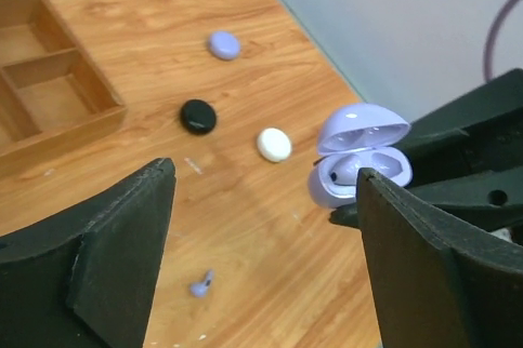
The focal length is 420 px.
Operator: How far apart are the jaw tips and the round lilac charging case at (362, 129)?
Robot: approximately 0.055 m
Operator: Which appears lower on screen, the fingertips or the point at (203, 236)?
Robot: the point at (203, 236)
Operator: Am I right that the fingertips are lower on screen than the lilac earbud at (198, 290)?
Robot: no
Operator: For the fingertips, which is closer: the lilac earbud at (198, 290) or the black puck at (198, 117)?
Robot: the lilac earbud
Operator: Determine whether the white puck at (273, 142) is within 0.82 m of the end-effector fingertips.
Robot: yes
